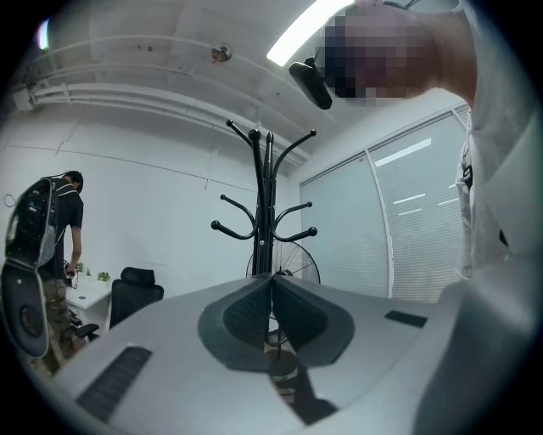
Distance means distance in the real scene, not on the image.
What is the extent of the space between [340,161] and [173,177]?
2.070m

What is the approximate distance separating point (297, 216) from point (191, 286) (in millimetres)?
1648

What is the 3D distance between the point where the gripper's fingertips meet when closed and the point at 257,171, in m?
0.202

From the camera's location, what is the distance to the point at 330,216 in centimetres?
147.8

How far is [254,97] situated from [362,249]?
254.3 cm

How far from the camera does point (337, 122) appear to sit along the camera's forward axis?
1.547m

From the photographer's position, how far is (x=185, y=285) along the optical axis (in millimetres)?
1123

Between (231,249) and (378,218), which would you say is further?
(231,249)

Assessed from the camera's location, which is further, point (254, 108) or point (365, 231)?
point (254, 108)

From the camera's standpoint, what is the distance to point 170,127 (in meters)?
1.335

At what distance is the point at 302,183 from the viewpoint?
1971mm

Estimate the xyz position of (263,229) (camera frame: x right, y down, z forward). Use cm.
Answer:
(-2.0, 3.5, 32.6)

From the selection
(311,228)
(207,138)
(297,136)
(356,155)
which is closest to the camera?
(311,228)

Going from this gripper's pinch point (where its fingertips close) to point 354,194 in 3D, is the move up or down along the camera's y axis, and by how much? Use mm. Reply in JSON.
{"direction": "up", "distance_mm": 289}

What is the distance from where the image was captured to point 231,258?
1.471 metres

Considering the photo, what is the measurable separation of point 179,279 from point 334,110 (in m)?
3.127

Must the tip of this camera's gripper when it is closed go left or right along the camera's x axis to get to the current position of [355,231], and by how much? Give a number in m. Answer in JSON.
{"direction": "right", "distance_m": 0.866}

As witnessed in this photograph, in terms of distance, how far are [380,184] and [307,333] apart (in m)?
1.480

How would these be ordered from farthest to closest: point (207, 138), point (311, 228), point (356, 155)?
point (207, 138)
point (356, 155)
point (311, 228)

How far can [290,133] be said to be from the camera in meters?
2.084

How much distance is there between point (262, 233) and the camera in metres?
0.324

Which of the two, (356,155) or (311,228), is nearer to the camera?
(311,228)

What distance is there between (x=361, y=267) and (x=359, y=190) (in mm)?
797

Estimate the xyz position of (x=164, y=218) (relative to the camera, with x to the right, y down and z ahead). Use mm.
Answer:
(-1172, 27, 1164)

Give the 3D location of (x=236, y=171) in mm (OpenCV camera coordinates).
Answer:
(-514, -663, 1788)

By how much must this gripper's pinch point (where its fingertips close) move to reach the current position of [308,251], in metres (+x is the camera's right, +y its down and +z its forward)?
(0.490, 0.414, 1.541)

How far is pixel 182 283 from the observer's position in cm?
111.7
